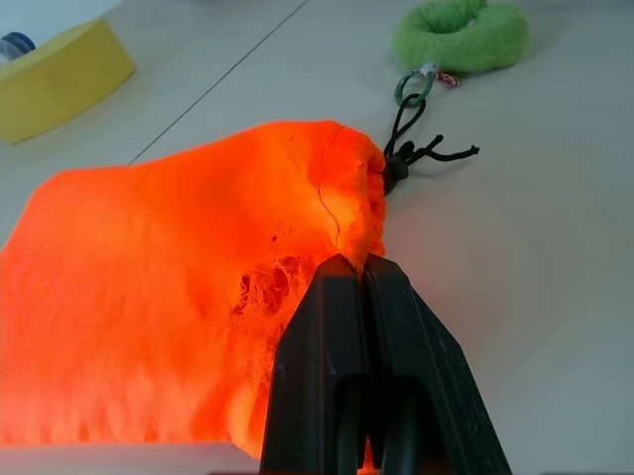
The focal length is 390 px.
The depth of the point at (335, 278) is 3.1 inches.
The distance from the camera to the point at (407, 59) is 8.5 inches.
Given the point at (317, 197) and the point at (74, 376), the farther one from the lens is the point at (74, 376).
